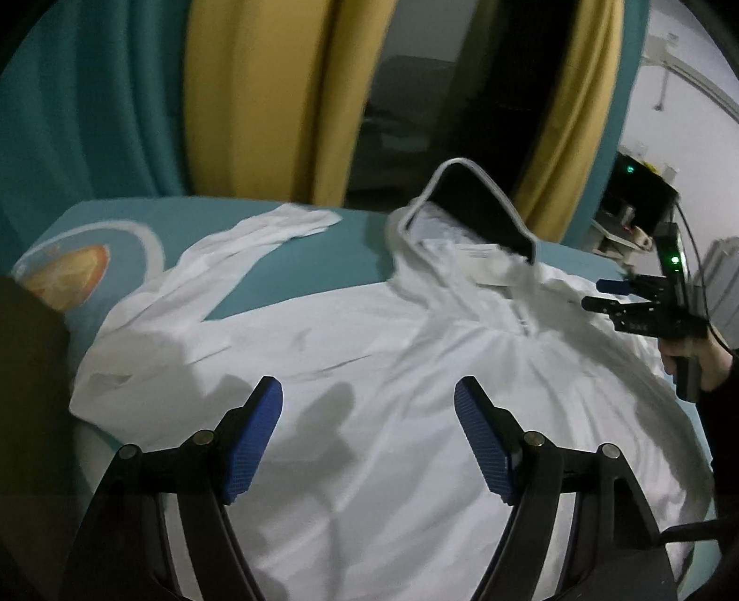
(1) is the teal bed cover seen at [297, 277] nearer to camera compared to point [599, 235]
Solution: Yes
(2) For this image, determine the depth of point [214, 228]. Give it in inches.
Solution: Roughly 10.7 inches
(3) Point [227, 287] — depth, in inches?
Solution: Roughly 9.1 inches
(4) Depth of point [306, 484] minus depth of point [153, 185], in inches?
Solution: Roughly -6.4 inches
